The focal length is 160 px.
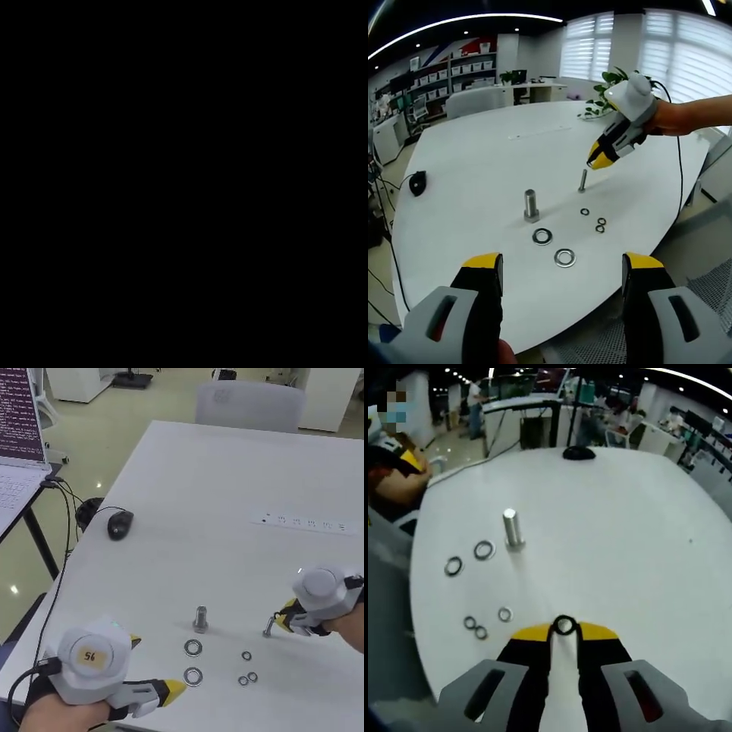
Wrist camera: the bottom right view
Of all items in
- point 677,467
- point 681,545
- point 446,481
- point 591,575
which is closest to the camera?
point 591,575

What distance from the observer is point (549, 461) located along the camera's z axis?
414 mm

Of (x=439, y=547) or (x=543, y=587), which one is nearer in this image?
(x=543, y=587)

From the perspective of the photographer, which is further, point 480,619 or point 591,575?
point 591,575

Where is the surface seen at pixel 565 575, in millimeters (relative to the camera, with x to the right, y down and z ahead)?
(22, 36, 225)

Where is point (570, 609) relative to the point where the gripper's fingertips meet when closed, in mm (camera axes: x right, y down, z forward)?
(15, 13, 75)

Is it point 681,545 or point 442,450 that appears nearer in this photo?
point 681,545

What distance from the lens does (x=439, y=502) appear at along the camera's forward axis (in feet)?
1.002

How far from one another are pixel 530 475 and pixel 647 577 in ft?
1.113

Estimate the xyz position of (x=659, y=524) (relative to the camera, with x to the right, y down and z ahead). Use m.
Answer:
(0.249, -0.060, 0.303)

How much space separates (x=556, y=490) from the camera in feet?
1.088

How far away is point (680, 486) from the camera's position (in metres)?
0.453

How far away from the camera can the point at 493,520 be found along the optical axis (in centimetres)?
27.6

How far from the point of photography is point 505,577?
21.8 centimetres

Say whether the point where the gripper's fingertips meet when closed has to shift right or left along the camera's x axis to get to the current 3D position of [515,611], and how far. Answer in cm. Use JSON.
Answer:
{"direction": "left", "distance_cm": 5.6}

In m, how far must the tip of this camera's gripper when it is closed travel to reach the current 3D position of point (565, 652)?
0.074

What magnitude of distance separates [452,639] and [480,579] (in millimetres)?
98

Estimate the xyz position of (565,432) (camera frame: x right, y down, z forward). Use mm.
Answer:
(168, -1443, 1574)

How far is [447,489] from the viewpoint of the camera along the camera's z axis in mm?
332

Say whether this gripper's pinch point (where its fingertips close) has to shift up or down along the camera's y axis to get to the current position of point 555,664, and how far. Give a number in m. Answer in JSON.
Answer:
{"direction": "down", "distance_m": 0.072}

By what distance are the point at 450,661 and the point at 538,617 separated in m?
0.140

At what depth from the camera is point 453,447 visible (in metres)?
2.469

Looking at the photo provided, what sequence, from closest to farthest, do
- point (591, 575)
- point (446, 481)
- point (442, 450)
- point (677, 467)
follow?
point (591, 575), point (446, 481), point (677, 467), point (442, 450)

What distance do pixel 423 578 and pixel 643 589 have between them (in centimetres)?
35.8

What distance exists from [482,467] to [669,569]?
51.7cm

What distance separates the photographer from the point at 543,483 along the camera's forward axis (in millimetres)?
346

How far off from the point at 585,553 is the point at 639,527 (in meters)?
0.144
